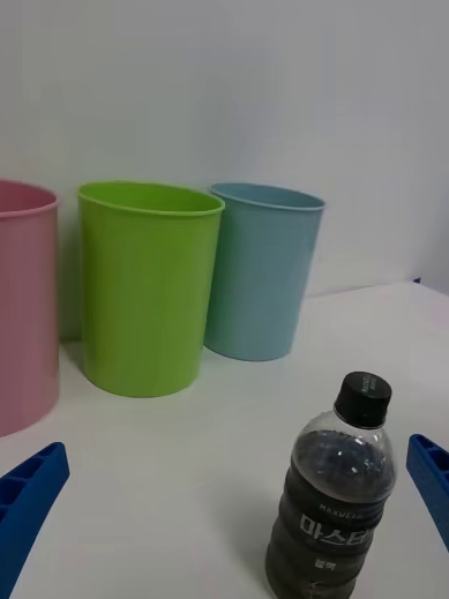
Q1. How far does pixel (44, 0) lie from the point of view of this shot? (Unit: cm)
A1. 46.7

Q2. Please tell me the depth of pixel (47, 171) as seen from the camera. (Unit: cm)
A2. 53.2

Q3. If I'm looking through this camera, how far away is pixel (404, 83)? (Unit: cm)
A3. 77.6

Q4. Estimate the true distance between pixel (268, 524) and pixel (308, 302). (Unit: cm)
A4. 52.7

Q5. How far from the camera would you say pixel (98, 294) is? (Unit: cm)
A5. 49.6

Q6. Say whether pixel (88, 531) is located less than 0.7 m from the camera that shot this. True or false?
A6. True.

